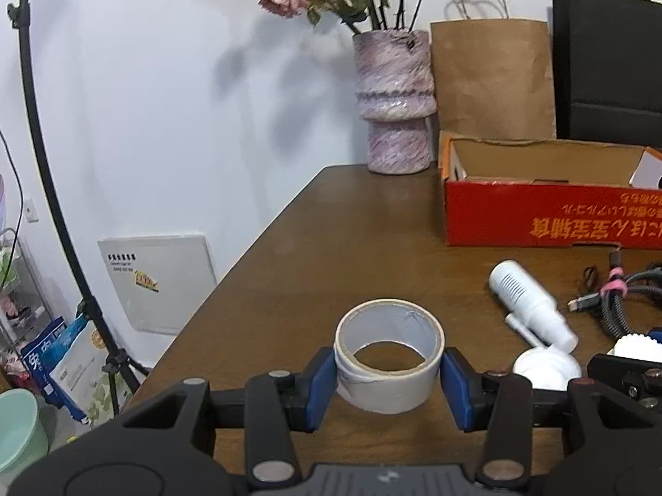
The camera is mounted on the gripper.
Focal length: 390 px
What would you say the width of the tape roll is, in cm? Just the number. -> 4.1
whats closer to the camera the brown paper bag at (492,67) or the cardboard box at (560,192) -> cardboard box
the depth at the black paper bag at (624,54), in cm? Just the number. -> 49.2
